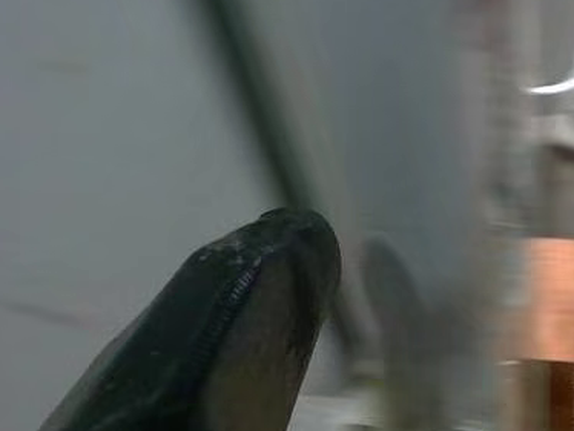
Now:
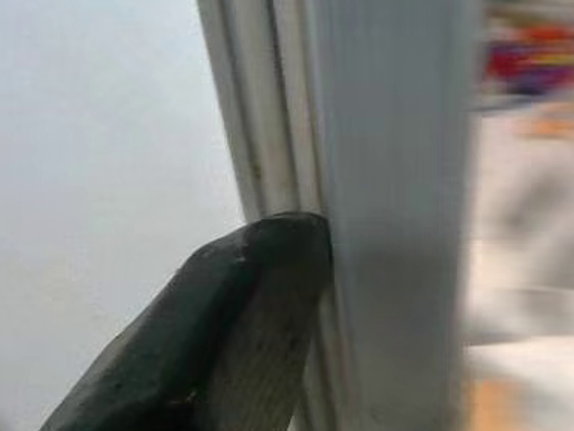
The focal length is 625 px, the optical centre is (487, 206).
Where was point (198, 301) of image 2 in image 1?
on the gripper
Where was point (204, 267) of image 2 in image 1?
on the gripper
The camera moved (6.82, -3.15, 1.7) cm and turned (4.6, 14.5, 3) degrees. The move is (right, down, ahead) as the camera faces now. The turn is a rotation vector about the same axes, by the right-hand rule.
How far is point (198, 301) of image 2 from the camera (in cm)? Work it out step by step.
Match in image 1: it moves with the camera, so can't triangulate
Depth by eye ≈ 6.8 cm
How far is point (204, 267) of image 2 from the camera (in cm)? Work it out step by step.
Match in image 1: it moves with the camera, so can't triangulate
Depth by eye ≈ 7.3 cm
